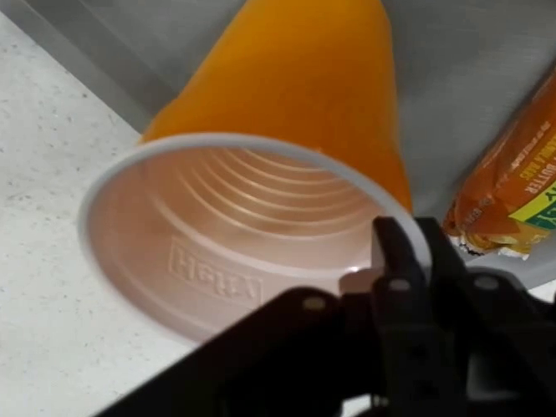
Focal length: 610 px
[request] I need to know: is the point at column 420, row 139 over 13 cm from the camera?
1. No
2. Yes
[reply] 2
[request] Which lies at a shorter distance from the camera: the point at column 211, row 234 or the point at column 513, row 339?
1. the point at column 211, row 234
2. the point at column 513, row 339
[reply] 2
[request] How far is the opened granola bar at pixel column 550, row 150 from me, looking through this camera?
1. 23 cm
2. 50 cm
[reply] 1
